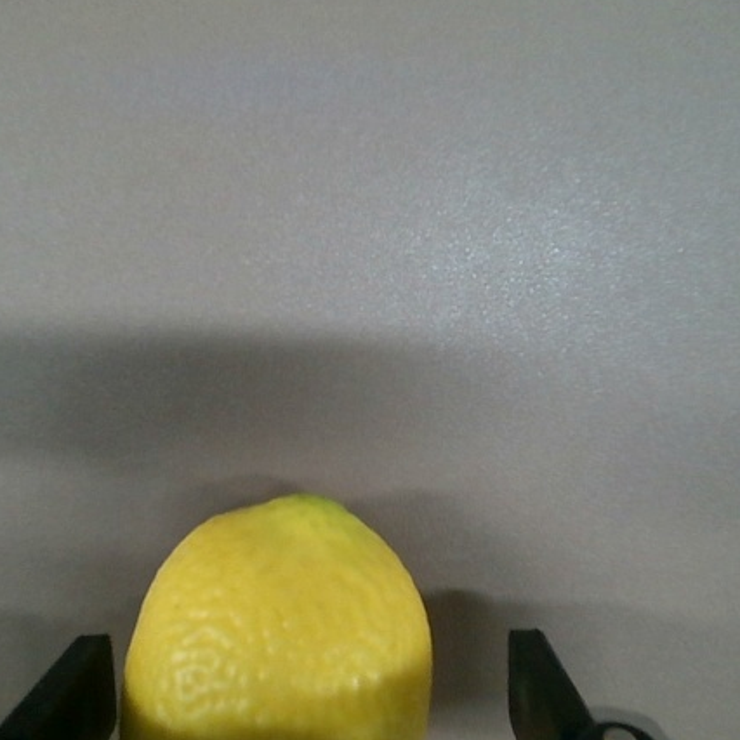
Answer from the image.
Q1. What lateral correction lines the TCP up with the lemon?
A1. 3 mm to the left

